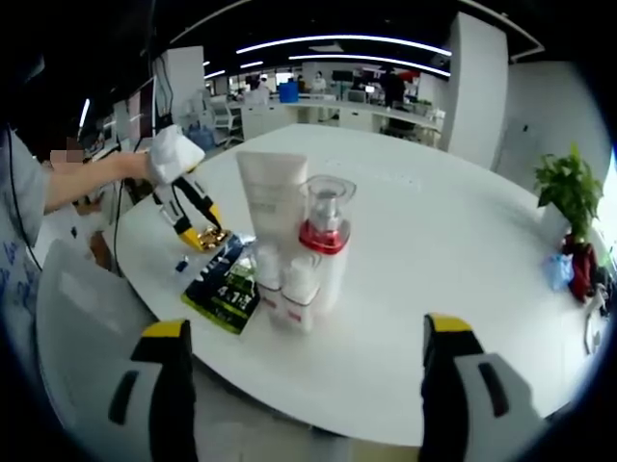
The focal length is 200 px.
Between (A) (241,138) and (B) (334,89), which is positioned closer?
(A) (241,138)

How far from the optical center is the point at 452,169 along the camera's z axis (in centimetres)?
63.7

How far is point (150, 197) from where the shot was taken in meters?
0.490

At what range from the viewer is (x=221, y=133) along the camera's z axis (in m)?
3.087

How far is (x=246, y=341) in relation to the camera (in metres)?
0.206

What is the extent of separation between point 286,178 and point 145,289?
12.08 inches

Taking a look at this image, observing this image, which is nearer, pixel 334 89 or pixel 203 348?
pixel 203 348

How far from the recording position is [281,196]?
0.157 meters

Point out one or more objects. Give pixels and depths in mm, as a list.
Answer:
- upright bottles (293, 250): 162 mm

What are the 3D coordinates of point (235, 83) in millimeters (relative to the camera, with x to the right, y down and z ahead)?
(-2013, -4193, 4404)

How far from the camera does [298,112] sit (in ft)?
8.971

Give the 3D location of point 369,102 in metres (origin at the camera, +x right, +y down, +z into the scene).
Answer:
(1.361, -2.748, 3.583)

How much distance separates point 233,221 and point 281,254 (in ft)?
0.832

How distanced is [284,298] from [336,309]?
9.7cm

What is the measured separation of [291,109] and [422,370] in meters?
3.105

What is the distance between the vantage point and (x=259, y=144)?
0.792 m

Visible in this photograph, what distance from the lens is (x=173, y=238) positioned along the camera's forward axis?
0.346m
